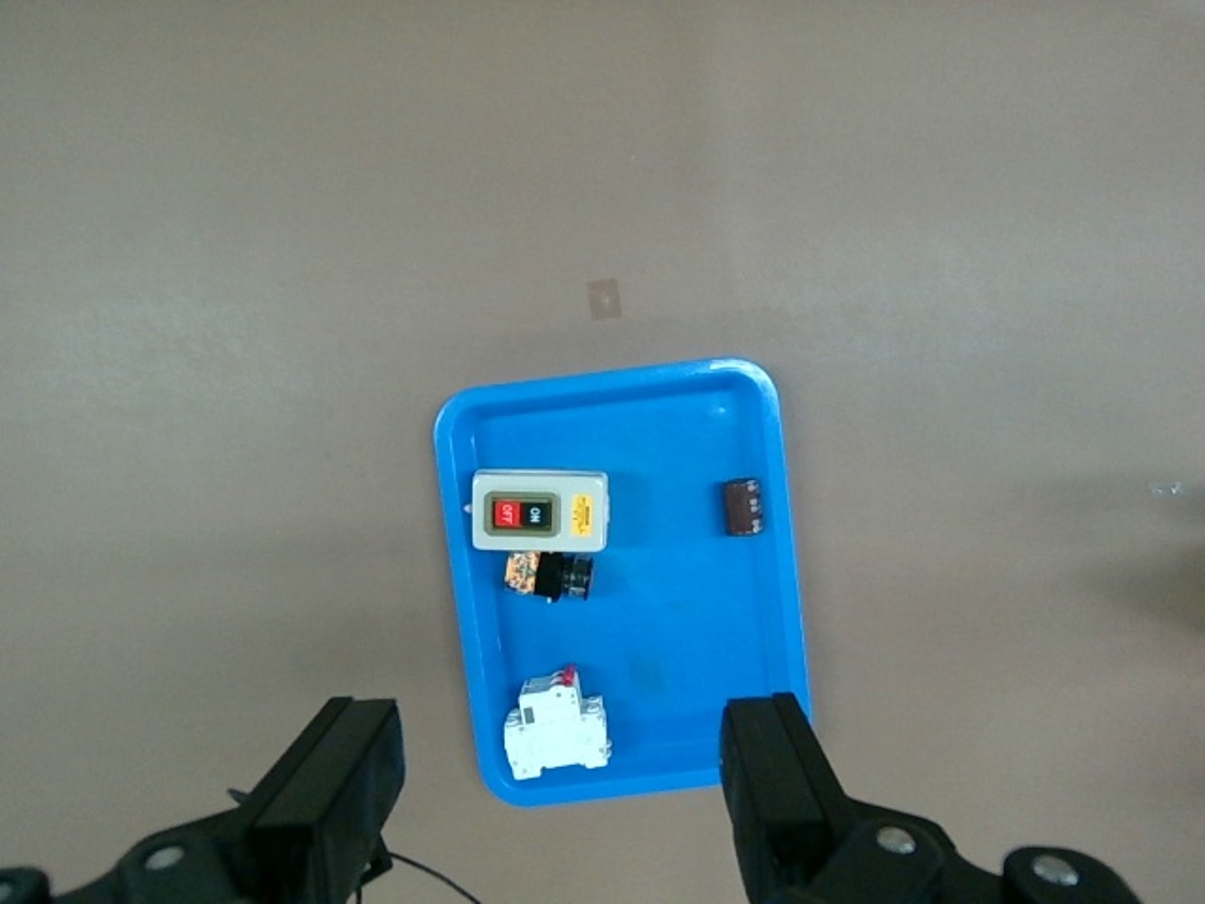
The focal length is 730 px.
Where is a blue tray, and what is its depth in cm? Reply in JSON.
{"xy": [688, 622], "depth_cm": 59.3}
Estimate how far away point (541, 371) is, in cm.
57.9
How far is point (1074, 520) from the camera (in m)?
0.587
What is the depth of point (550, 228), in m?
0.572
